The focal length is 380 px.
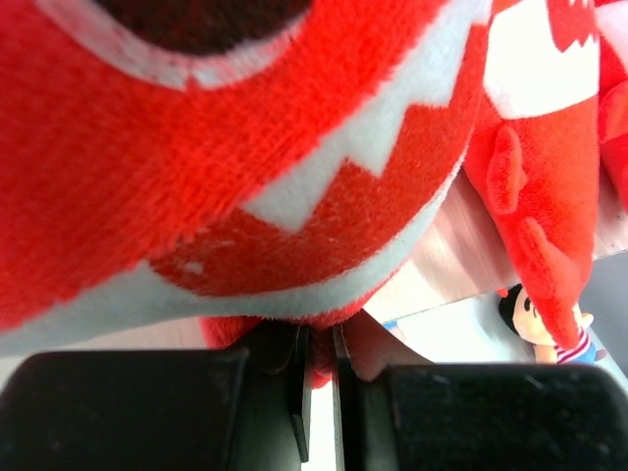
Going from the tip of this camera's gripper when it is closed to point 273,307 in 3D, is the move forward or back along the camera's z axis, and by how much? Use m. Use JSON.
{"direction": "back", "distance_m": 0.070}

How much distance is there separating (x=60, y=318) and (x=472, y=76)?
8.3 centimetres

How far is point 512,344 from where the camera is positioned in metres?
0.630

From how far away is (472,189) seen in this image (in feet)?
0.779

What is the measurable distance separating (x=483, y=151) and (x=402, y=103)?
6.06 inches

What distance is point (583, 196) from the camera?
0.625 feet

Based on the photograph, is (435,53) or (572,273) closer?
(435,53)

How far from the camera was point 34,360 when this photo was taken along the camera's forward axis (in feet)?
0.112

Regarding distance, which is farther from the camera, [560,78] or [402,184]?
[560,78]

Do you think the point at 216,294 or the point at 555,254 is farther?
the point at 555,254

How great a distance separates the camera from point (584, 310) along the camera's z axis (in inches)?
28.74

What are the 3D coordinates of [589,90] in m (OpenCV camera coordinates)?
(0.131, -0.071, 0.184)

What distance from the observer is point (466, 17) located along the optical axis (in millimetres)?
64

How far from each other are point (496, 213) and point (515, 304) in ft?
1.517

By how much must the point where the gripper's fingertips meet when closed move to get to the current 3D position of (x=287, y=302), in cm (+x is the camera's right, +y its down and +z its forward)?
(-0.7, -0.6, -7.1)

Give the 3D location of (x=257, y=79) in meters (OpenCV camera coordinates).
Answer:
(-0.008, -0.021, 0.052)

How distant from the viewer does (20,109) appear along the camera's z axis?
0.045 meters

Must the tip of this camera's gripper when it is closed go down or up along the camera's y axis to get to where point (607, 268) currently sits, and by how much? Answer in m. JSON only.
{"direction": "down", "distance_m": 0.039}

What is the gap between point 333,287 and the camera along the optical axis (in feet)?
0.259

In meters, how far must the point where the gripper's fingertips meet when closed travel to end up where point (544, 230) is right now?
0.118

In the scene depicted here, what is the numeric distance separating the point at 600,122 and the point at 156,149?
296 mm

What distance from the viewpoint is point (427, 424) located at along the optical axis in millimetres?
30

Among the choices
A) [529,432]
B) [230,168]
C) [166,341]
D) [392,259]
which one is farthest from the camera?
[166,341]

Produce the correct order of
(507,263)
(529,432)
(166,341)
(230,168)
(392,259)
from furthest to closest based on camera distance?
(507,263), (166,341), (392,259), (230,168), (529,432)

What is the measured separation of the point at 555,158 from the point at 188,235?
19.2cm

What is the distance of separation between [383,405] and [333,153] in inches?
1.52

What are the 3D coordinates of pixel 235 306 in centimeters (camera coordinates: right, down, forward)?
(-1.6, 1.4, 7.5)
